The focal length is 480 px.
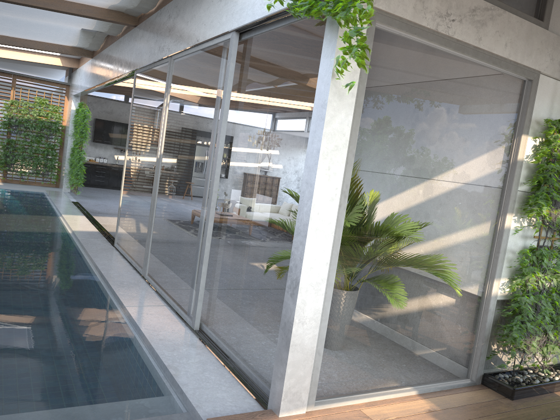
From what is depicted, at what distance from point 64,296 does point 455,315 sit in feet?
12.7

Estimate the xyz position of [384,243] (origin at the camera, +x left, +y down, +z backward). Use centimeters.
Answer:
(-74, 23, -342)

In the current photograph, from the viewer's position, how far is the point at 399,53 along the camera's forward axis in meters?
3.23

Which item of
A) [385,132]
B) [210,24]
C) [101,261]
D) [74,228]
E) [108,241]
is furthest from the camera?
[74,228]

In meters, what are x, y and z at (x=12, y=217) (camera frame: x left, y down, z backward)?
(5.00, 0.15, -9.06)

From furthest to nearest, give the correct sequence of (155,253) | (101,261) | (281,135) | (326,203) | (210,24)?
(101,261) > (155,253) > (210,24) > (281,135) > (326,203)

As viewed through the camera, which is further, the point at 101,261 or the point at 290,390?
the point at 101,261

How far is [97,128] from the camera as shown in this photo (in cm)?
1625

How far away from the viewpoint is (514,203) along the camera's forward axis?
402 centimetres

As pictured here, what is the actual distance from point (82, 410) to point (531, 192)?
383cm

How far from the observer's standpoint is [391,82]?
3.23 meters

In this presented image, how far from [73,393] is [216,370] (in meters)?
1.02

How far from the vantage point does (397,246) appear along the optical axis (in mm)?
3486

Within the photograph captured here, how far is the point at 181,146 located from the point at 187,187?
1.77ft

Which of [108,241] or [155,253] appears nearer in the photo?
[155,253]

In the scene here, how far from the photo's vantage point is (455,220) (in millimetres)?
3748

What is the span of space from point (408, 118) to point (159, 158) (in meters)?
3.44

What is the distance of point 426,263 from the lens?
3664mm

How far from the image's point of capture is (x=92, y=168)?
1611 centimetres

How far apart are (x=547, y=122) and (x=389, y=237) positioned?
171cm

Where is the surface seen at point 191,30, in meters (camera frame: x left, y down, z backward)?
(0.96, -1.94, -5.24)

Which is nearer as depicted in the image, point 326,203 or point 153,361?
point 326,203

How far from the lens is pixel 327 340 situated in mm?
3295
